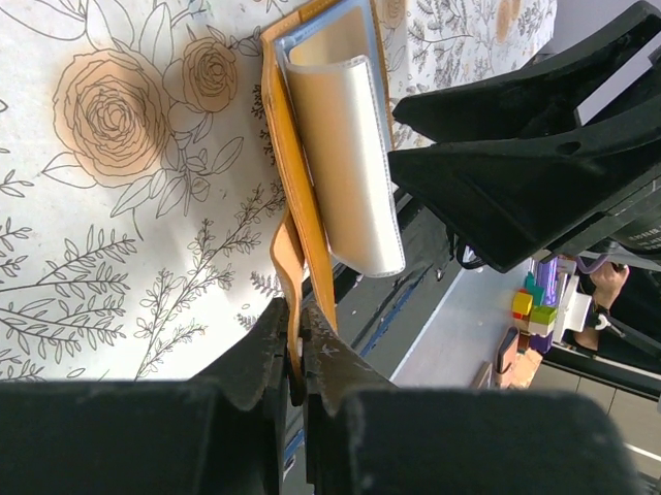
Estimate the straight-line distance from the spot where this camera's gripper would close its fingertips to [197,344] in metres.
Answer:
0.059

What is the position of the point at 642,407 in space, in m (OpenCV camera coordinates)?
(2.924, 1.508, 4.320)

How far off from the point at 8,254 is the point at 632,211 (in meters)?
0.225

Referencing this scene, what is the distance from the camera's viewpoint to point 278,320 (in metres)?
0.119

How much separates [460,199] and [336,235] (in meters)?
0.086

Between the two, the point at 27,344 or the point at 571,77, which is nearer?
the point at 27,344

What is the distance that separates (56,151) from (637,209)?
8.40 inches

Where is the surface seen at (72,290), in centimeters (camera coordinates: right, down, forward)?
(-8.0, 1.3, 13.2)

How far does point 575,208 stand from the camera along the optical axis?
192 mm

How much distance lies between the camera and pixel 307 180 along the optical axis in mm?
147

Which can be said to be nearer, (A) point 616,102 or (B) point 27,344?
(B) point 27,344

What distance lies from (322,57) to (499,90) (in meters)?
0.098

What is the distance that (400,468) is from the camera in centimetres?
3.1

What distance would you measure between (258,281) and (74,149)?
102mm

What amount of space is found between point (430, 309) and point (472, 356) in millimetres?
240

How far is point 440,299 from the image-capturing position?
43.3cm

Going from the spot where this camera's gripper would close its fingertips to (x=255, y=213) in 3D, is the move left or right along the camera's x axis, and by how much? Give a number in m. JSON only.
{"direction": "left", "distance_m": 0.021}

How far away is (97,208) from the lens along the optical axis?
134 mm

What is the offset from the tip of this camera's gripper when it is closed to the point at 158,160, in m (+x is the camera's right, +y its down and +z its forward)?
(-0.047, -0.050, 0.000)

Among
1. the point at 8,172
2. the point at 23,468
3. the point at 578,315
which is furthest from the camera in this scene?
the point at 578,315

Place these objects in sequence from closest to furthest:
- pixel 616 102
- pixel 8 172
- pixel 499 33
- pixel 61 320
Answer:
1. pixel 8 172
2. pixel 61 320
3. pixel 616 102
4. pixel 499 33

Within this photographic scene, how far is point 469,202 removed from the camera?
0.214 metres

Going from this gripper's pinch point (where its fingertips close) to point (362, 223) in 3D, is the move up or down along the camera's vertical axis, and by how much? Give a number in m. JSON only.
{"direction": "up", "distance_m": 0.028}

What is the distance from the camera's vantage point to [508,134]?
0.249m

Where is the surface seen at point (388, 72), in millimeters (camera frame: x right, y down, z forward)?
(34, -104, 267)

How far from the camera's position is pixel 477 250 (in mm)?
221

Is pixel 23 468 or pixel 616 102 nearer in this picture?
pixel 23 468
